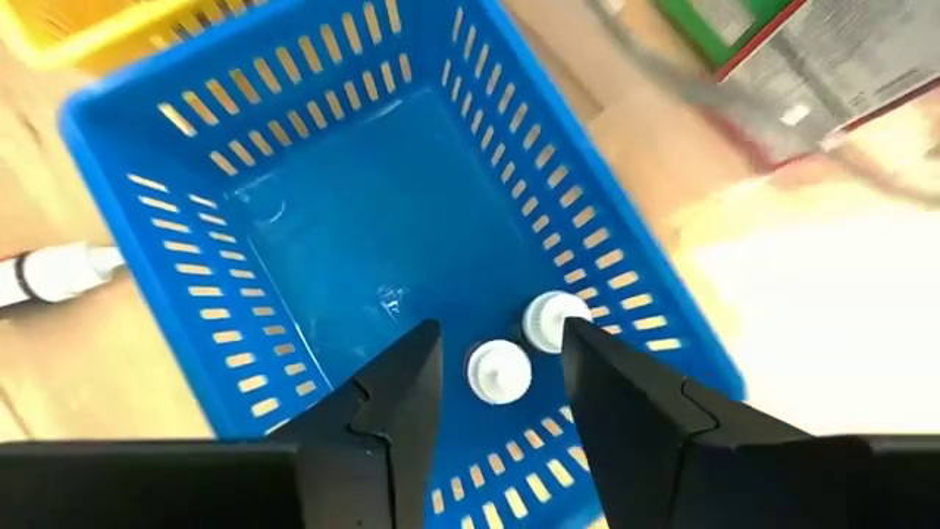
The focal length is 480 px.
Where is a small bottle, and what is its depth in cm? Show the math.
Pixel: (53, 272)
Edge pixels: (56, 245), (65, 299)
Apparent span = √((65 − 56)² + (299 − 245)²) = 55 px
True span ≈ 1.7 cm
Depth = focal length × true span ÷ apparent span = 480 × 1.7 ÷ 55 = 14.8 cm
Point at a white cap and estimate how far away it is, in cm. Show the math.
Pixel: (497, 365)
Edge pixels: (467, 371), (530, 371)
Apparent span = 530 − 467 = 63 px
True span ≈ 1.7 cm
Depth = focal length × true span ÷ apparent span = 480 × 1.7 ÷ 63 = 13.0 cm
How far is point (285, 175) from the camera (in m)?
0.17
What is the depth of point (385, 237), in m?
0.17
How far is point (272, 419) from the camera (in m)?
0.12
